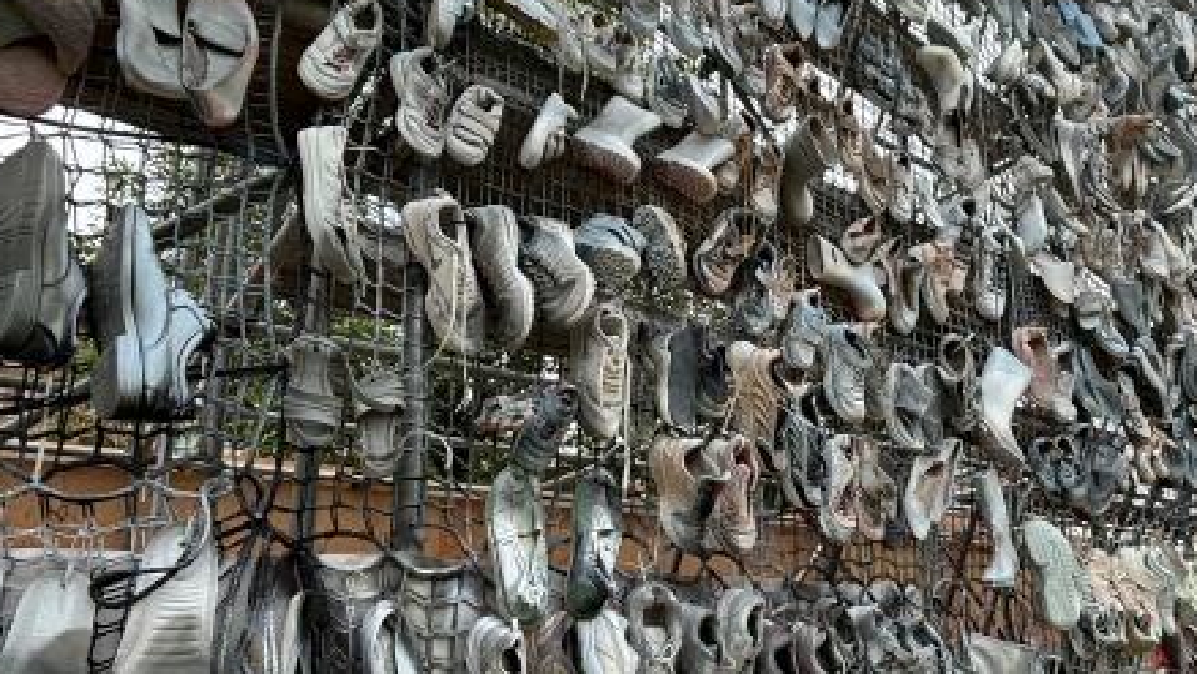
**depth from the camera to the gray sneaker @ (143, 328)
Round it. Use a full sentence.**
In this image, the depth of the gray sneaker @ (143, 328) is roughly 118 centimetres.

